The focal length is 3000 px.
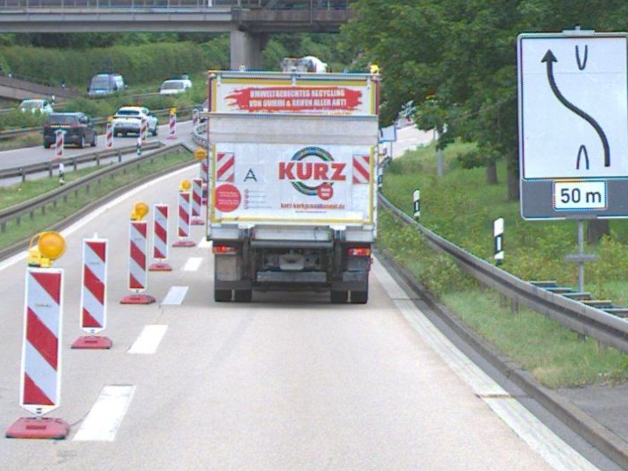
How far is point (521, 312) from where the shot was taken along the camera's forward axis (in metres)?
39.2

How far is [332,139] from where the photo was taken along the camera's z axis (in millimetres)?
44227

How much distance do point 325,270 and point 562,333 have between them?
10986 millimetres

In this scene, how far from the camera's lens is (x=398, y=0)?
73.5m

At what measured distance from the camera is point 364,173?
4422cm

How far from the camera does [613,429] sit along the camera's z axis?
914 inches

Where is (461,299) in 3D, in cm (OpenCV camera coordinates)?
(221, 96, 4525)

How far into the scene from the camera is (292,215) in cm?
4404

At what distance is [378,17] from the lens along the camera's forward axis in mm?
75228

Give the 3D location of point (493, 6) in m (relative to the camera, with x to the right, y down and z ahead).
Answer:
(3.77, -4.79, 63.10)

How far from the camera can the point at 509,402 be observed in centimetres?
2724

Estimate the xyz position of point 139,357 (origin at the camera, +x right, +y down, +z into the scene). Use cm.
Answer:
(-194, 135, 3354)

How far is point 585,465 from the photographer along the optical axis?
21108 millimetres
